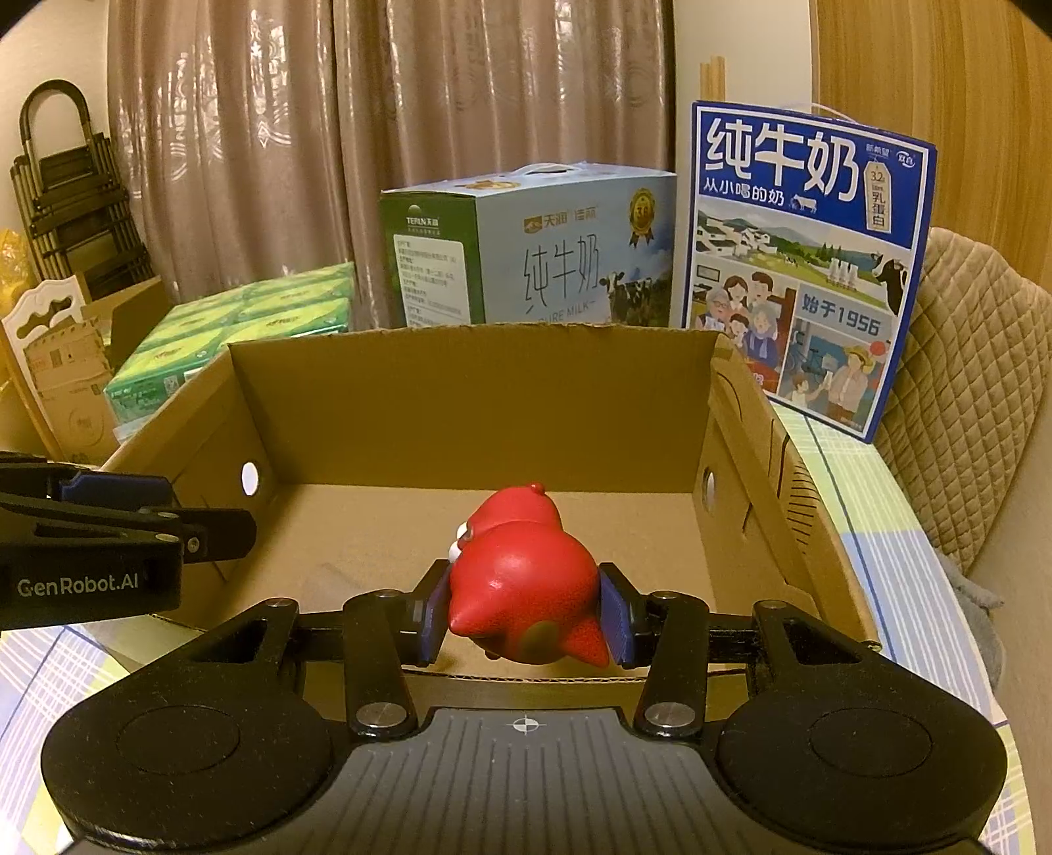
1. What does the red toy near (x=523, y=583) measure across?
3.8 centimetres
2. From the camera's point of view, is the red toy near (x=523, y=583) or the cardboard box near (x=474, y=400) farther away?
The cardboard box
